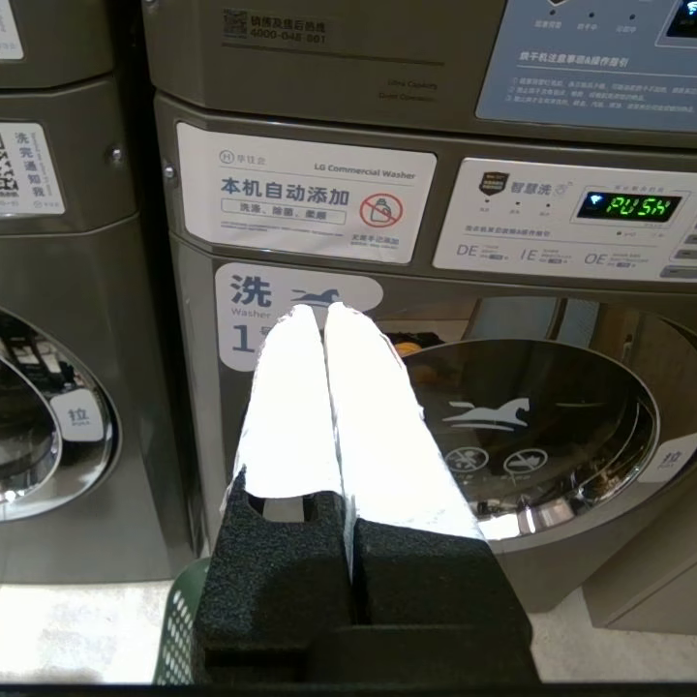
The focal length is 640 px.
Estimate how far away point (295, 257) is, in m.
0.539
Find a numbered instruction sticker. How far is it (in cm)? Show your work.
Position in the image: (320, 199)
Edges: (183, 181), (423, 210)
Apparent size = √((423 - 183)² + (210 - 181)²) = 242 px
True size ≈ 18.7 cm
Distance = focal length · true size / apparent size = 640 · 18.7 / 242 = 49.5 cm
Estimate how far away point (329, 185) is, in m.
0.479
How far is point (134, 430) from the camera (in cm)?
81.8
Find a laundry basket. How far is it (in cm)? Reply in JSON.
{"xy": [174, 613], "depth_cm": 94.4}
